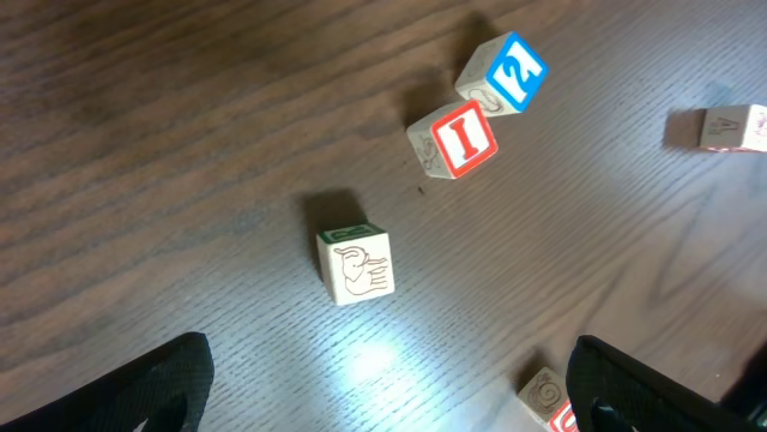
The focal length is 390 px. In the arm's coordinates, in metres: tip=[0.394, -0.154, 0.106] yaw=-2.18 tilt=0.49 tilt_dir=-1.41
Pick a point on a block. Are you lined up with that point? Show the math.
Block: pixel (355, 252)
Going straight down, the gripper lands at: (303, 255)
Gap right in the picture ≈ 0.018 m
Gap up in the picture ≈ 0.007 m
Picture right, in the arm's axes = (cos(yaw), sin(yaw)) = (cos(-2.18), sin(-2.18)) = (-0.572, -0.820)
Picture up, in the arm's axes = (-sin(yaw), cos(yaw)) = (0.820, -0.572)
Move = gap right * picture right + gap up * picture up = 0.018 * (-0.572, -0.820) + 0.007 * (0.820, -0.572) = (-0.005, -0.019) m
Target = tip + move = (0.394, -0.154) + (-0.005, -0.019) = (0.389, -0.173) m
Distance to move = sqrt((-0.005)^2 + (-0.019)^2) = 0.01965 m
Lined up (within 0.02 m)? 0.01965 < 0.02, so yes
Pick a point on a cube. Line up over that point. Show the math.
Cube: pixel (505, 72)
Going straight down, the gripper lands at: (303, 255)
Gap right in the picture ≈ 0.095 m
Gap up in the picture ≈ 0.093 m
Picture right, in the arm's axes = (cos(yaw), sin(yaw)) = (cos(-2.18), sin(-2.18)) = (-0.572, -0.820)
Picture up, in the arm's axes = (-sin(yaw), cos(yaw)) = (0.820, -0.572)
Move = gap right * picture right + gap up * picture up = 0.095 * (-0.572, -0.820) + 0.093 * (0.820, -0.572) = (0.022, -0.131) m
Target = tip + move = (0.394, -0.154) + (0.022, -0.131) = (0.416, -0.285) m
Distance to move = sqrt(0.022^2 + (-0.131)^2) = 0.133 m
Lined up before the move (within 0.02 m)? 0.133 >= 0.02, so no
